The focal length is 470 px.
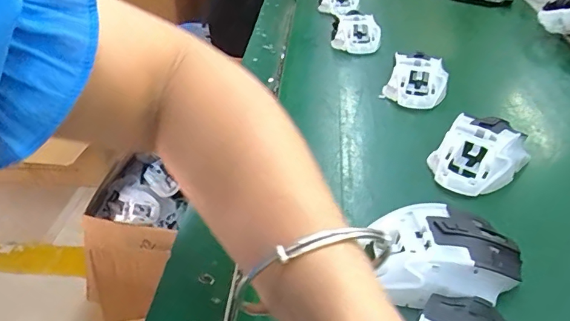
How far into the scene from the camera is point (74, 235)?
1382mm

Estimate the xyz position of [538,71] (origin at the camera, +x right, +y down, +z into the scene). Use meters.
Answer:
(0.326, -0.115, 0.605)

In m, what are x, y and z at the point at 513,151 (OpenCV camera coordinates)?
(0.199, -0.008, 0.410)

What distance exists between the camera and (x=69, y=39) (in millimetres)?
207

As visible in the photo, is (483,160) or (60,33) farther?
(483,160)

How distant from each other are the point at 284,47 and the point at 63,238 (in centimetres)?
104.7

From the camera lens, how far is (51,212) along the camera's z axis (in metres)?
1.454

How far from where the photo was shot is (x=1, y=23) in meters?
0.180

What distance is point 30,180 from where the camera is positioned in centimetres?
148.7

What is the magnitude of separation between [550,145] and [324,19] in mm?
412

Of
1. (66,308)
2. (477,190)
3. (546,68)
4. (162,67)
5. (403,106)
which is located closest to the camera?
(162,67)

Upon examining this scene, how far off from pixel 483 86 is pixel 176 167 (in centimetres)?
53.6

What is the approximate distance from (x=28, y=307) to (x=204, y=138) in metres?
1.141

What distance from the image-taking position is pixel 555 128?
48.9 cm

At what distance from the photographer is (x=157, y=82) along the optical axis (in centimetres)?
25.1

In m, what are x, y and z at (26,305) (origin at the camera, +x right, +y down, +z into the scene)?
(-0.628, 0.353, 1.147)

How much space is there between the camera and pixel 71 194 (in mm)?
1533

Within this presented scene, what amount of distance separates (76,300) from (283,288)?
3.755 feet

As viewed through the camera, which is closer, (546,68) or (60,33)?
(60,33)

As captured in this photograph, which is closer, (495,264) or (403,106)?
(495,264)

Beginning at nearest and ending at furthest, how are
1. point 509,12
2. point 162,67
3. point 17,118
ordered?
point 17,118 < point 162,67 < point 509,12

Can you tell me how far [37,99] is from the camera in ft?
0.662

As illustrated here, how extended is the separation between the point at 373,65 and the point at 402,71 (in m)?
0.089
